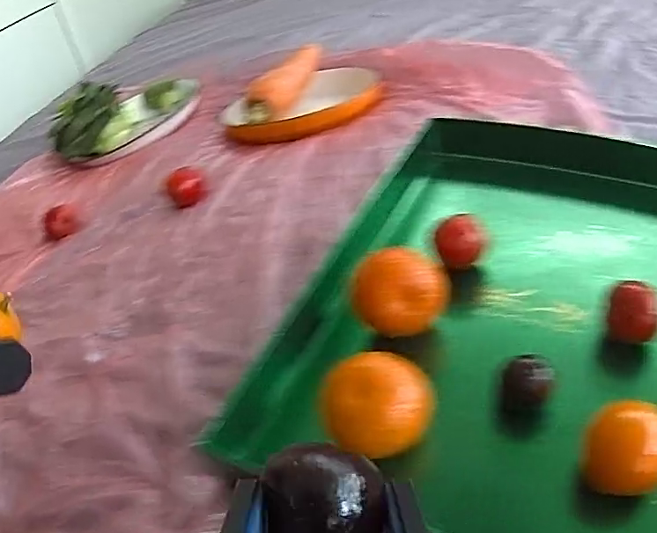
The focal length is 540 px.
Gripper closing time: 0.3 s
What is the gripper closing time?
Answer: 0.3 s
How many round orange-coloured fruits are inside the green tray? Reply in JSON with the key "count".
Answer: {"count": 3}
Give me the range from the camera to the spot at pixel [532, 405].
Answer: 22.0 centimeters.
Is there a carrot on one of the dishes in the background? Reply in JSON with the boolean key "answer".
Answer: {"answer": true}
If you measured from the camera, would the spot at pixel [436, 449] or the dark plum located at [326, 508] be closer?
Answer: The dark plum located at [326, 508].
Say whether the spot at pixel [88, 412] sits closer to the lens than the spot at pixel [408, 168] does. Write 1 for yes and 0 for no.
Answer: 1
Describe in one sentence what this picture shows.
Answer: A gripper holds a dark round item near a green tray of round fruit, with dishes of vegetables on a pink plastic sheet behind.
Give me the depth of the spot at pixel [264, 266].
Answer: 34.9 centimeters.
